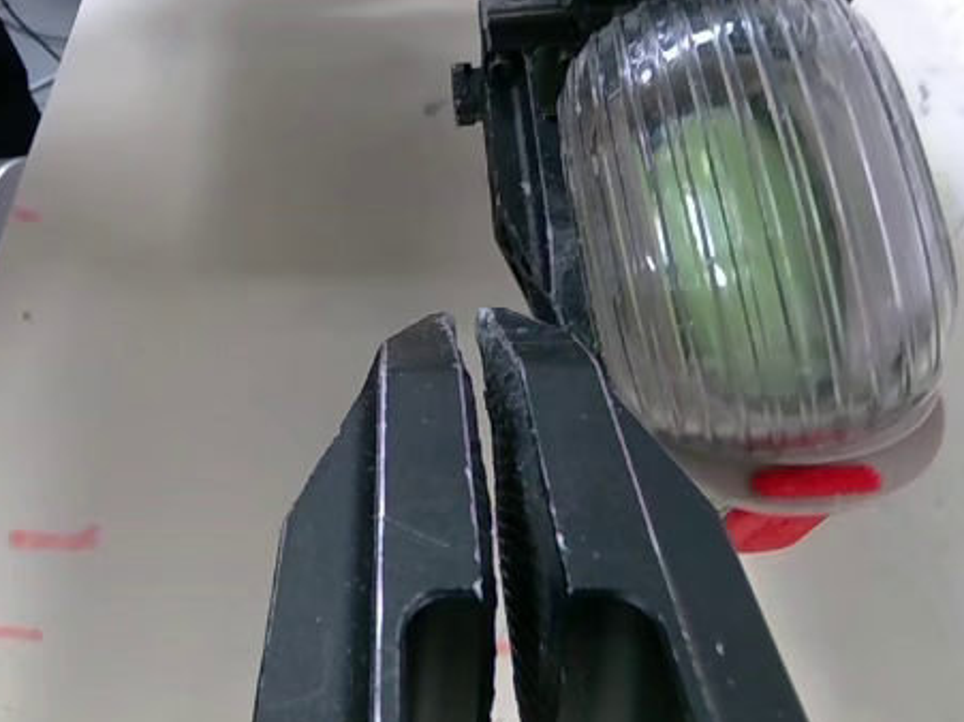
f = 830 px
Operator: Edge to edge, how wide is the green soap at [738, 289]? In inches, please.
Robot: Somewhere near 0.6 inches.
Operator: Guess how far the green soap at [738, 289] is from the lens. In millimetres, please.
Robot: The green soap at [738, 289] sits about 101 millimetres away.
